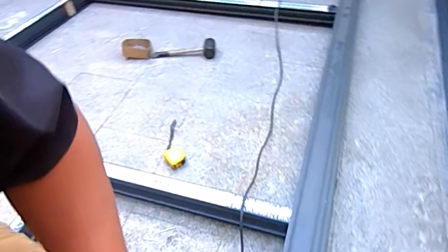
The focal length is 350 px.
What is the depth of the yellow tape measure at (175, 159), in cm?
119.4
